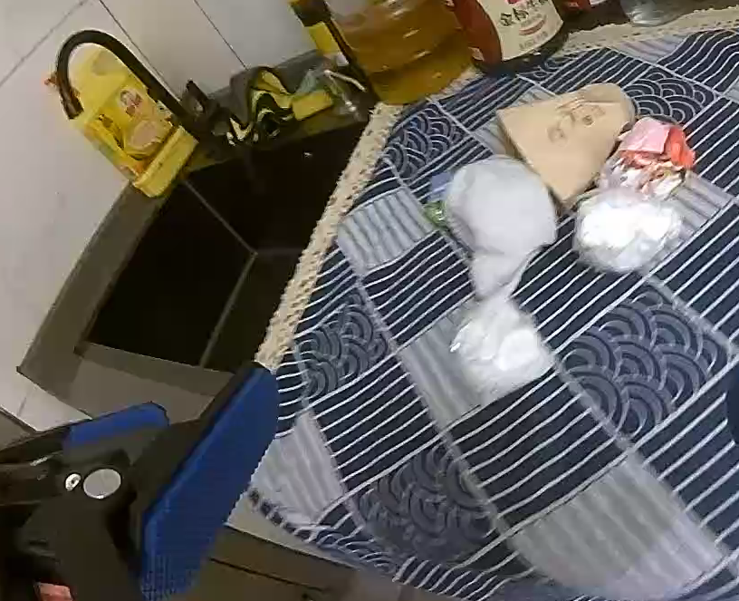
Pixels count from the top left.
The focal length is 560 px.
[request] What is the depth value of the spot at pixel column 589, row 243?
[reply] 10.7 inches
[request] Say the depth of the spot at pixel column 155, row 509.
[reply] 3.2 inches
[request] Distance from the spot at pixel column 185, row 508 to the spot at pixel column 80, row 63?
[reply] 32.9 inches
